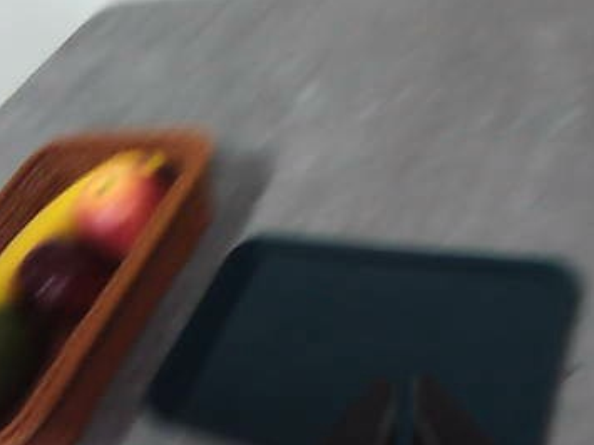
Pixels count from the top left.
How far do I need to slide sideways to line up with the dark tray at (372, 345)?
left 1.8 cm
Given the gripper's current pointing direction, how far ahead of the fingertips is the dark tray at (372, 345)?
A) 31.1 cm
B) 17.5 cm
A
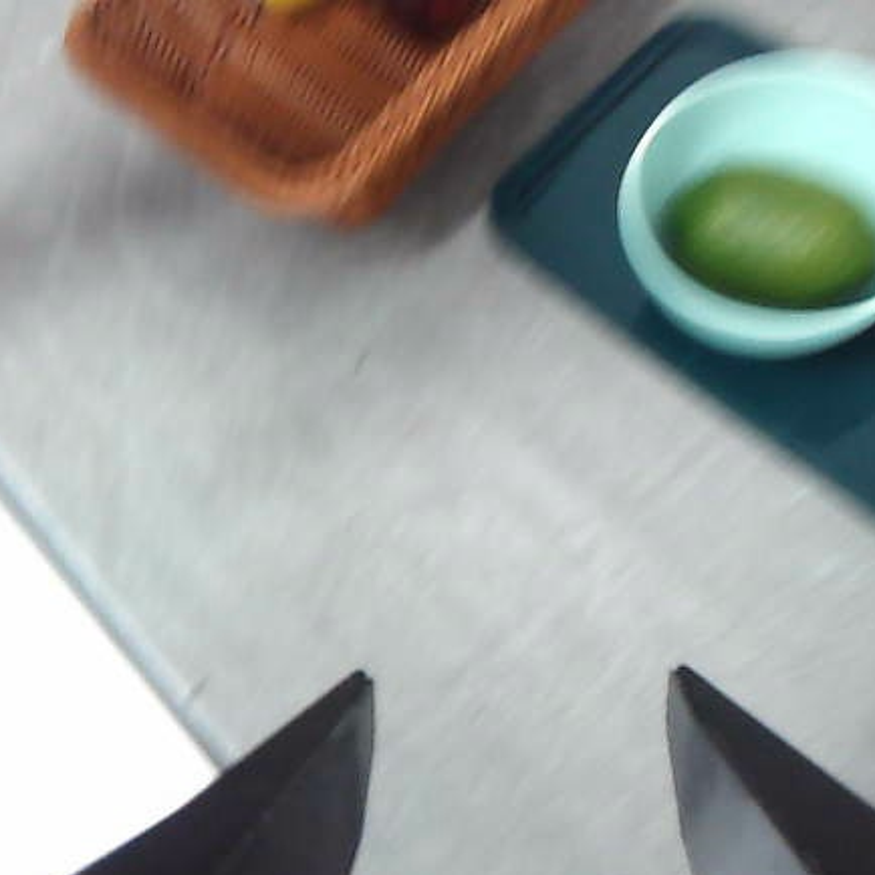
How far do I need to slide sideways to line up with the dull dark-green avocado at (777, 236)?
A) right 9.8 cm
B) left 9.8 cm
A
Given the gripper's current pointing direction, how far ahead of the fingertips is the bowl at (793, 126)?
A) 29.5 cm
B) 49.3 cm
A
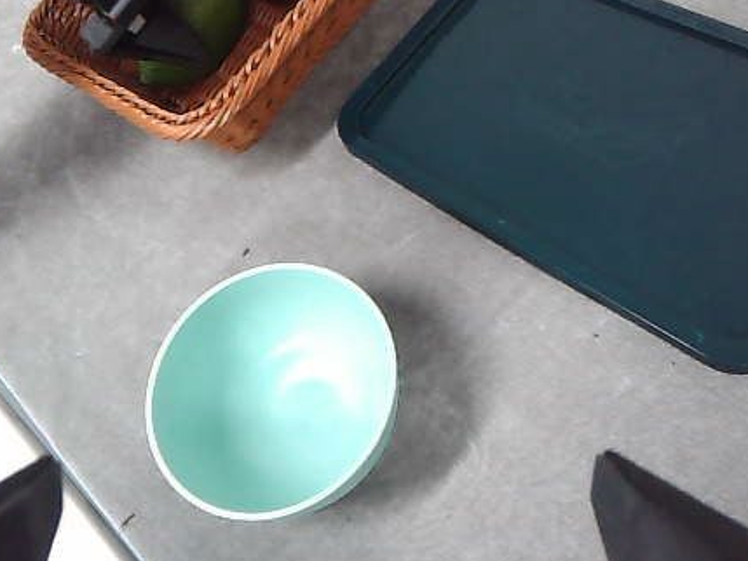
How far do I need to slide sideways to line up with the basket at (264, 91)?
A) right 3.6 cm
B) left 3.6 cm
B
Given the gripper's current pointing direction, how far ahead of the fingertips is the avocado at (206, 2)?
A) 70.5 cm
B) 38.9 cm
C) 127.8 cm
B
